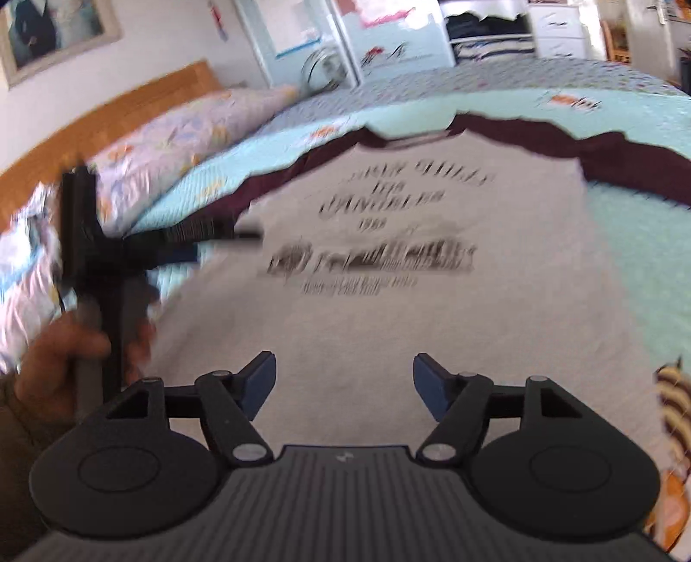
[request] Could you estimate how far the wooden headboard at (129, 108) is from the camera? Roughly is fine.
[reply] 1145 mm.
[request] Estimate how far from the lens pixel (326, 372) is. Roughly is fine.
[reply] 190 mm.
